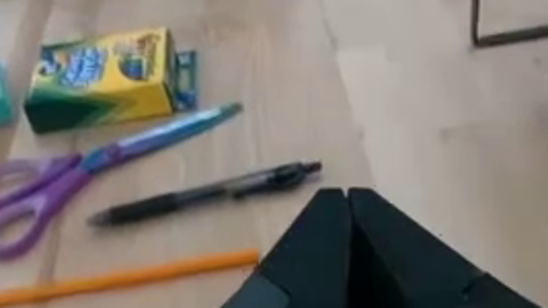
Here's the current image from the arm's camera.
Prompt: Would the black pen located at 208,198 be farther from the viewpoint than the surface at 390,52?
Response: no

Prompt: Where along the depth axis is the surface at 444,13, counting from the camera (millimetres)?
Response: Depth: 500 millimetres.

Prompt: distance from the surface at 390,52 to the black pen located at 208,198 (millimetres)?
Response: Straight line: 176 millimetres.

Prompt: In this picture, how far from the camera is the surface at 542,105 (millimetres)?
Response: About 415 millimetres.

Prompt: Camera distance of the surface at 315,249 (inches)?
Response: The surface at 315,249 sits about 3.2 inches away.

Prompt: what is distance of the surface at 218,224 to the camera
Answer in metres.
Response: Looks like 0.382 metres.

